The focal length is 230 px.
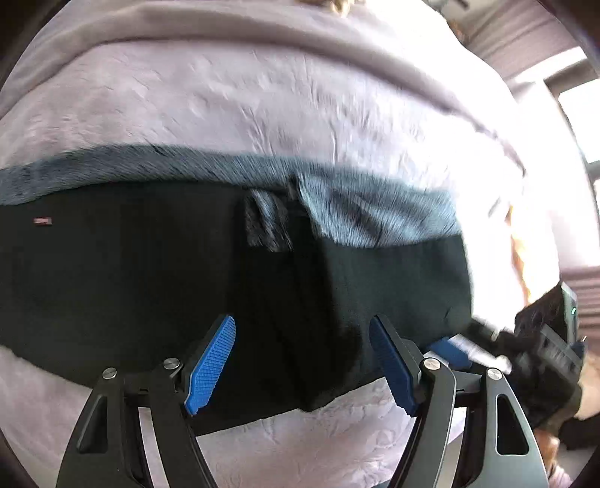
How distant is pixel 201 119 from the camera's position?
0.166 metres

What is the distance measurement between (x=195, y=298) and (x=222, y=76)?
0.216 meters

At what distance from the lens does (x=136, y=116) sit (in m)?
0.141

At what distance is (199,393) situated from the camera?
2.64 inches

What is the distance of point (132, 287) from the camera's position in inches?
5.31

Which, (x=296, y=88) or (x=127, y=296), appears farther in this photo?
(x=296, y=88)

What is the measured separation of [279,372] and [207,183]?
6.01 inches

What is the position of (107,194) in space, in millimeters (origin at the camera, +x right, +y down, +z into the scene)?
(-156, -49, 133)

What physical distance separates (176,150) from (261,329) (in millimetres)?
157

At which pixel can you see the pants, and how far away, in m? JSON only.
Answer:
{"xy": [150, 285], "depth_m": 0.140}

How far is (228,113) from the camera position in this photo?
17.5cm

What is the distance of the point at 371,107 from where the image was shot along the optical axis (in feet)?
0.732

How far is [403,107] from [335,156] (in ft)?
0.506

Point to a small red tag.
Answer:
(42, 221)

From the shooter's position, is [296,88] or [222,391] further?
[296,88]

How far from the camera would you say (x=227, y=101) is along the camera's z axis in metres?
0.175

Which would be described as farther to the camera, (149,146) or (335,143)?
(335,143)

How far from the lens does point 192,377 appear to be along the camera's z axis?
0.068 metres

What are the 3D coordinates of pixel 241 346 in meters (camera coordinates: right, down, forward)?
(-0.042, 0.065, 0.150)

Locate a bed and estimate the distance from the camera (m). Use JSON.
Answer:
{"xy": [263, 101], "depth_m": 0.186}
